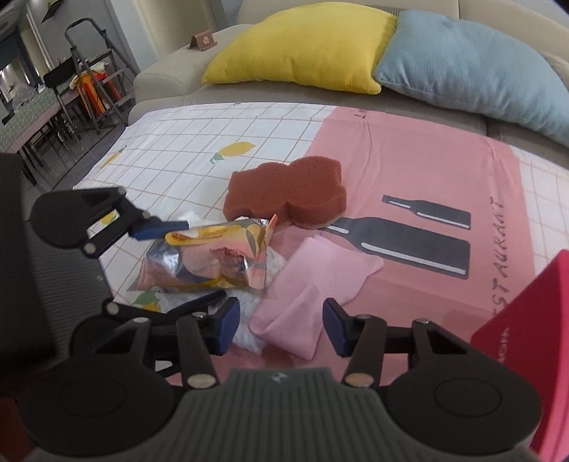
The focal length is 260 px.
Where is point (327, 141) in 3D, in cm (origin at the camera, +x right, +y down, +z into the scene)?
(6.0, -12.3, 35.5)

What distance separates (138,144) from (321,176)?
0.44 metres

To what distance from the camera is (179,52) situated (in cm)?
77.2

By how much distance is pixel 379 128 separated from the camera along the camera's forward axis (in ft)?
1.16

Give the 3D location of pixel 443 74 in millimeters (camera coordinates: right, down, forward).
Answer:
(258, -256, 327)

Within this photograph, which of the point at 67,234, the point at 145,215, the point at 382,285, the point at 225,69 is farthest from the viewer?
the point at 225,69

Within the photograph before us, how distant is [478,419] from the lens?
0.04m

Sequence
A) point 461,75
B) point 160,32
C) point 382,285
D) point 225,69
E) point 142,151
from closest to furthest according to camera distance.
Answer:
point 382,285
point 461,75
point 142,151
point 225,69
point 160,32

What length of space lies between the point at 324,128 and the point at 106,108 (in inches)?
99.30

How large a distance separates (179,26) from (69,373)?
9.585 ft

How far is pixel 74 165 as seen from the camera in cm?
176.2

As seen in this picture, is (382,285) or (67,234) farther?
(382,285)

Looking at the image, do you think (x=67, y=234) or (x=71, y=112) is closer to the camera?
(x=67, y=234)

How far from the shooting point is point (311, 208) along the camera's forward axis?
9.64 inches

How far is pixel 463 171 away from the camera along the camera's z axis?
276 millimetres

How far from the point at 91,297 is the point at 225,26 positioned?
3047 millimetres

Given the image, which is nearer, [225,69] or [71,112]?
[225,69]

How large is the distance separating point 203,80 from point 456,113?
588mm

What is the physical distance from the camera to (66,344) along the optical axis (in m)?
0.09

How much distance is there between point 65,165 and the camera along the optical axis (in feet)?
6.16

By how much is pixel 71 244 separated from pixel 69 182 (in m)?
2.18

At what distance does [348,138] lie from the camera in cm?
35.2

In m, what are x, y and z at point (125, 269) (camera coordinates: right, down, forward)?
(-0.193, 0.046, 0.284)
